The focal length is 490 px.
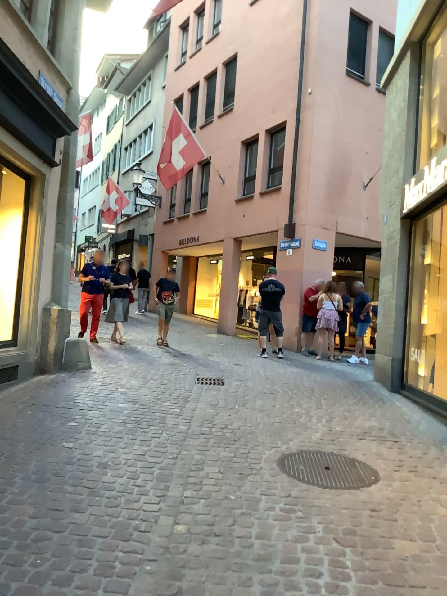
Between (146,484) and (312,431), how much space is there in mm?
1889

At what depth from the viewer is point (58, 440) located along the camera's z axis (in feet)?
12.1

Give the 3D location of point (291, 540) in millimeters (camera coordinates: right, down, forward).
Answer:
(345, 1256, 2496)

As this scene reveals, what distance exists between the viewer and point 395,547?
248cm

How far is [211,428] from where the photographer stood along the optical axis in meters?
4.36

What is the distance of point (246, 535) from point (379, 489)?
115 cm

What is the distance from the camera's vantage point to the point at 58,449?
11.5ft

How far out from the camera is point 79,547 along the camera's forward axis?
7.58 feet

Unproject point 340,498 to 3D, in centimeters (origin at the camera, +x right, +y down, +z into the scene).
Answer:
(73, 128, 306)

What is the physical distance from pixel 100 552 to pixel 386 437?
291 centimetres

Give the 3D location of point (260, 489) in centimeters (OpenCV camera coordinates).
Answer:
(24, 125, 313)

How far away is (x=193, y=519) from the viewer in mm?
2672

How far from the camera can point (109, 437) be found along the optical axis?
388 centimetres

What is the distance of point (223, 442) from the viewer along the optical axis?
157 inches

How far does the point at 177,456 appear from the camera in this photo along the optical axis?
3.61 m
